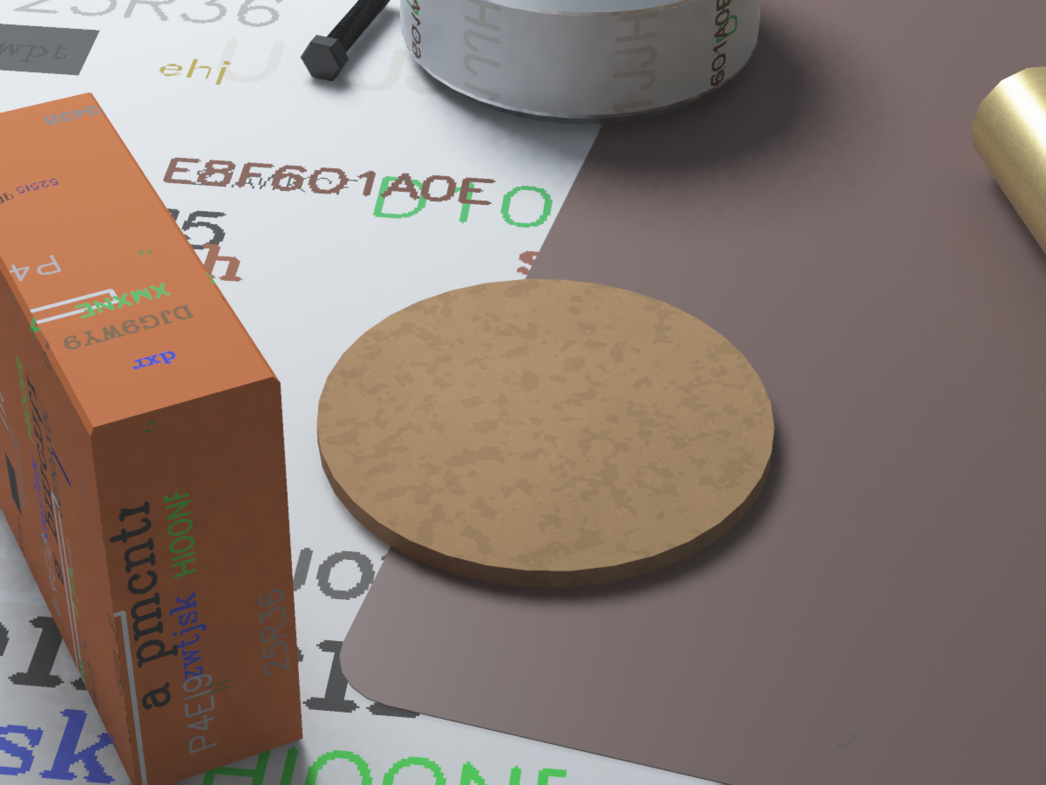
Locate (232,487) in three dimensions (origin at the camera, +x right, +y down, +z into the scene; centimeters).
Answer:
(-4.3, 1.4, 34.4)

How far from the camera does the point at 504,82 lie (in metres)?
0.52

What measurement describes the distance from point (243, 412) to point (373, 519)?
8.7 centimetres

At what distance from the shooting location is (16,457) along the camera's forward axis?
0.39 metres

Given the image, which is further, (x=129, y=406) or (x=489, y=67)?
(x=489, y=67)

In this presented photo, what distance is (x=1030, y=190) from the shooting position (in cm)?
48.3

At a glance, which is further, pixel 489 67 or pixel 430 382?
pixel 489 67

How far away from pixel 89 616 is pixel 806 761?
4.64 inches

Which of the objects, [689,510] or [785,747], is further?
[689,510]

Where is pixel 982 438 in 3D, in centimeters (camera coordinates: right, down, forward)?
(8.8, 0.9, 44.7)

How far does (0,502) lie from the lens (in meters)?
0.42

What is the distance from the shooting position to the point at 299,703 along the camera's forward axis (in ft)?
1.24

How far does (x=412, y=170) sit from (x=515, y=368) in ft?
0.26

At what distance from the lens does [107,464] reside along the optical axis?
331 mm

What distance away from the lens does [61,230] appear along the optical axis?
1.192 ft

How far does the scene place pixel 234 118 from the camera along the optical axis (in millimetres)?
531

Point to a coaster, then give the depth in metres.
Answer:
(545, 433), 0.439 metres

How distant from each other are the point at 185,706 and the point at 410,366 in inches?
4.24
